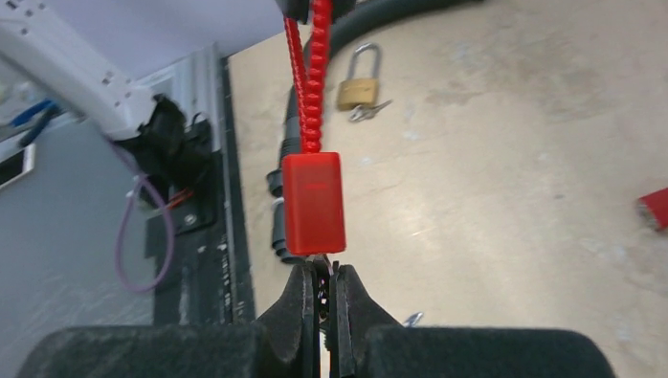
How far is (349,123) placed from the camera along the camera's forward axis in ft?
1.958

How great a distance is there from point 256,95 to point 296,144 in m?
0.193

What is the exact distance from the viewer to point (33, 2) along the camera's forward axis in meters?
0.391

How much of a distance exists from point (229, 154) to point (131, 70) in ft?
1.129

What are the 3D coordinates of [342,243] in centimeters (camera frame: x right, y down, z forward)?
(0.3, 1.8, 13.6)

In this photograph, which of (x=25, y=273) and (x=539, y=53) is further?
(x=25, y=273)

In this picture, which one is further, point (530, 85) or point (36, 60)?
point (530, 85)

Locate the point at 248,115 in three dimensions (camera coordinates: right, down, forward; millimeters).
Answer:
(-140, -121, 678)

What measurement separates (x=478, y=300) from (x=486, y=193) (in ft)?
0.405

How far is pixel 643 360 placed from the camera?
0.359 m

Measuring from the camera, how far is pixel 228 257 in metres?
0.554

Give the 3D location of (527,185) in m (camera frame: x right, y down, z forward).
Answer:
(0.218, -0.004, 0.468)

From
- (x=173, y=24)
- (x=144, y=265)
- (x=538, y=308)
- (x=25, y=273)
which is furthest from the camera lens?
(x=173, y=24)

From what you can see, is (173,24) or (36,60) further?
(173,24)

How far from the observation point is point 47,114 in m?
0.857

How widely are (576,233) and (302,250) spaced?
392 millimetres

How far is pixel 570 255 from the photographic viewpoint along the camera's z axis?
41.8 centimetres

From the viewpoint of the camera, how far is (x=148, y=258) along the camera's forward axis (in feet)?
1.945

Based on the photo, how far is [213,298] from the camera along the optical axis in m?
0.529

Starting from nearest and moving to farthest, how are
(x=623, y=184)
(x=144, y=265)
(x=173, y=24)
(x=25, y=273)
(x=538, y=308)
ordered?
(x=538, y=308), (x=623, y=184), (x=144, y=265), (x=25, y=273), (x=173, y=24)

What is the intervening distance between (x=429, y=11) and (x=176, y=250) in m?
0.526

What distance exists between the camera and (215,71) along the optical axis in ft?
2.487

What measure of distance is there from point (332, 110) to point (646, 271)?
1.392 ft
